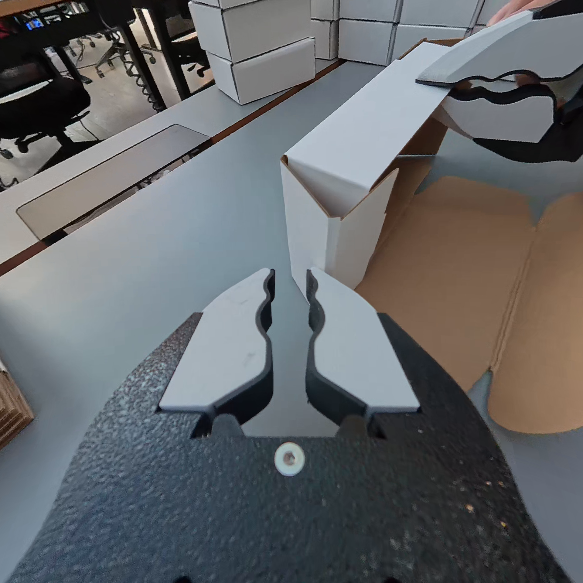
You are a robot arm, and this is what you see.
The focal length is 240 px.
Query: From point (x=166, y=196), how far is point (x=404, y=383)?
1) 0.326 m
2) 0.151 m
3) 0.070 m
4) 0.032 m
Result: 1)
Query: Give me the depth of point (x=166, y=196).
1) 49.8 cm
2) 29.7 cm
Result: 2)
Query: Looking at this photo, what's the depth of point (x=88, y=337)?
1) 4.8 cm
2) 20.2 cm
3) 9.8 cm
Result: 2)
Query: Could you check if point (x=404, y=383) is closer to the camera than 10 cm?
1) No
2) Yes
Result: 2)
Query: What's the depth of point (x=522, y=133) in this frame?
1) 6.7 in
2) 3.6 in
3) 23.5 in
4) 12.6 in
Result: 1)
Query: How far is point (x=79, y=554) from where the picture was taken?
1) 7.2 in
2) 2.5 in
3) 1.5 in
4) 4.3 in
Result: 3)
